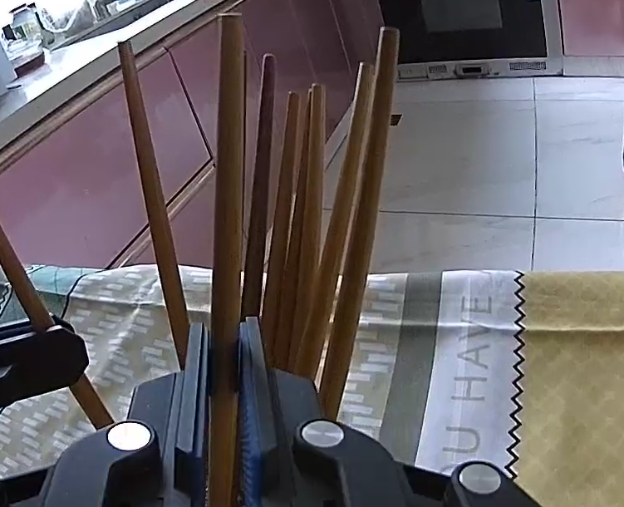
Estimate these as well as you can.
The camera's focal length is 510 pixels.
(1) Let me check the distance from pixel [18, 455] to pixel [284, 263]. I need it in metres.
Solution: 0.264 metres
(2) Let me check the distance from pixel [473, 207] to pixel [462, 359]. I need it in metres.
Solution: 1.333 metres
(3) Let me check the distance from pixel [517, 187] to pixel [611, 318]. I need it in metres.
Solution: 1.395 metres
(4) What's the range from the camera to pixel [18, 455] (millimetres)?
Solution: 286 millimetres
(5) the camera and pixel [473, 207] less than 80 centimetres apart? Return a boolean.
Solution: False
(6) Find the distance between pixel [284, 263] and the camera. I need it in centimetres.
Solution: 15.8 centimetres
